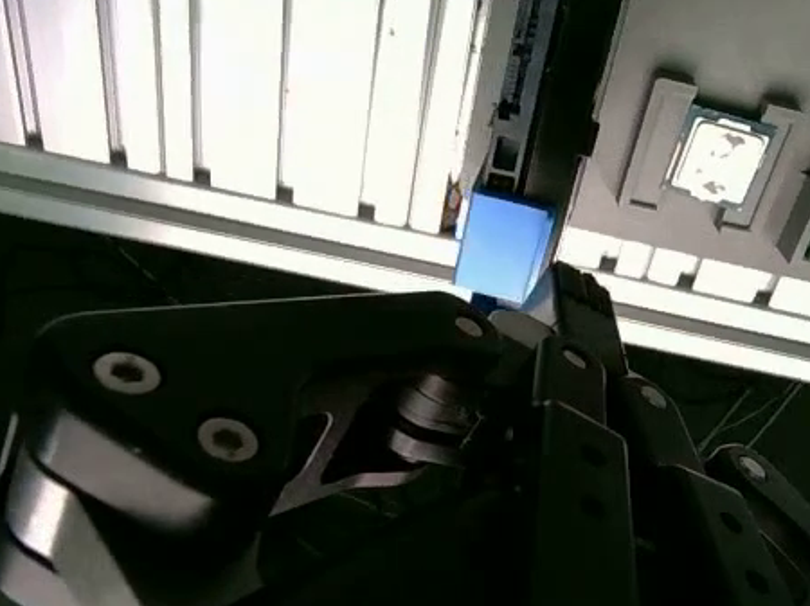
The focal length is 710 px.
Query: If they were exactly equal in size, which would fill more of the frame: the chip at x=724, y=157 or the disk?
Result: The disk.
Query: To widen the gap between the chip at x=724, y=157 and the disk by moving only the chip at x=724, y=157, should it be shoved right or left in the image?
Result: Right.
Query: Pushing the chip at x=724, y=157 over toward the disk: right or left, camera view?
Result: Left.
Query: With only the camera's flash as light, would the disk receive more flash light than the chip at x=724, y=157?
Result: Yes.
